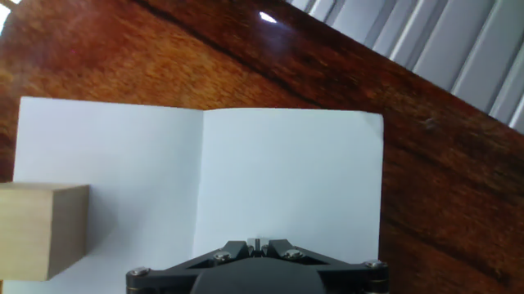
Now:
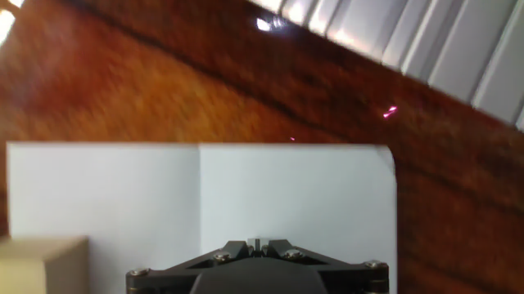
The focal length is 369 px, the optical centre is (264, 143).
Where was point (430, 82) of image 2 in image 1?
[414, 71]
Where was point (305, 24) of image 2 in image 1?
[307, 11]
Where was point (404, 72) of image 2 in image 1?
[392, 60]
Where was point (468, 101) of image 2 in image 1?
[448, 91]
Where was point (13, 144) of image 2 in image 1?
[26, 97]
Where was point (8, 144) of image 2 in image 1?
[22, 98]
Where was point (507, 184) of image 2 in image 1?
[479, 165]
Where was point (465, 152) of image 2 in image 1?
[443, 134]
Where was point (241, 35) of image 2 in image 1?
[248, 16]
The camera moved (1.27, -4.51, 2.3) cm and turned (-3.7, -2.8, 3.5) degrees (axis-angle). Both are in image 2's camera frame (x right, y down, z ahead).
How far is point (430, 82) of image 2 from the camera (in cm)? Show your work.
In image 1: (414, 71)
Lens distortion: small
Corrected for the turn = (414, 71) rotated by (3.7, 2.8, -3.5) degrees = (432, 34)
Disparity in y = 34 - 82 = -48 px
Pixels from centre = 34 - 143 = -109 px
Depth = (focal length * move down - pixels from centre * move ahead) / disparity = (369 * (-4.51) - (-109) * 2.3) / (-48) = (-1664.19 - (-250.7)) / (-48) = -1413.49 / (-48) = 29.4 cm
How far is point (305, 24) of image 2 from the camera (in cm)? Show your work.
In image 1: (307, 11)
Lens distortion: small
Corrected for the turn = (307, 11) rotated by (3.7, 2.8, -3.5) degrees = (318, -21)
Disparity in y = -21 - 24 = -45 px
Pixels from centre = -21 - 143 = -164 px
Depth = (focal length * move down - pixels from centre * move ahead) / disparity = (369 * (-4.51) - (-164) * 2.3) / (-45) = (-1664.19 - (-377.2)) / (-45) = -1286.99 / (-45) = 28.6 cm
